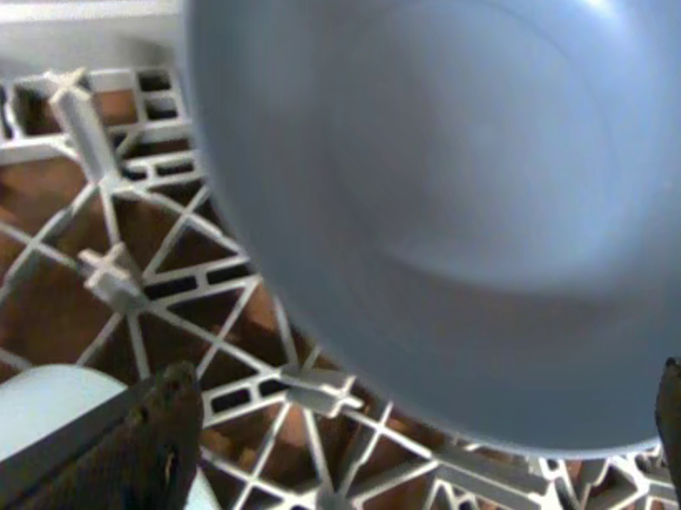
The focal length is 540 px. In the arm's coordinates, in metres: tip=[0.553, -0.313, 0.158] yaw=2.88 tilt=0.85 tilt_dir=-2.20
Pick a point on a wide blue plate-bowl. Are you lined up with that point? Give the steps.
Wide blue plate-bowl: at (612, 152)
Going straight down, the gripper lands at: (283, 404)
Error right in the picture ≈ 0.120 m
Error up in the picture ≈ 0.105 m
Picture right, in the arm's axes = (cos(yaw), sin(yaw)) = (cos(2.88), sin(2.88)) = (-0.966, 0.259)
Picture up, in the arm's axes = (-sin(yaw), cos(yaw)) = (-0.259, -0.966)
Move = error right × picture right + error up × picture up = 0.120 × (-0.966, 0.259) + 0.105 × (-0.259, -0.966) = (-0.143, -0.070) m
Target = tip + move = (0.553, -0.313) + (-0.143, -0.070) = (0.410, -0.383) m
Distance to move = √((-0.143)² + (-0.070)²) = 0.159 m
Lined up (within 0.02 m)? 0.159 ≥ 0.02, so no
